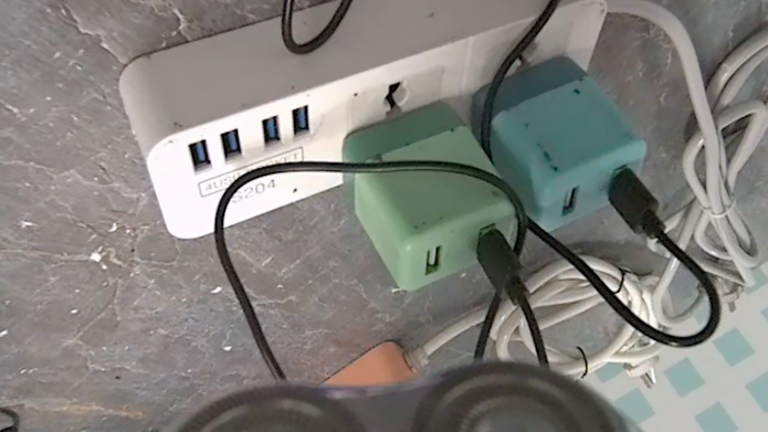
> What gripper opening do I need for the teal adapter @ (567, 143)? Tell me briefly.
Just about 0.043 m.
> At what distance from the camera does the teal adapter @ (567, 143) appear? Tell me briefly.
Looks like 0.235 m.
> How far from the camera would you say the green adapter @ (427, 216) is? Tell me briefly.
Approximately 0.218 m.
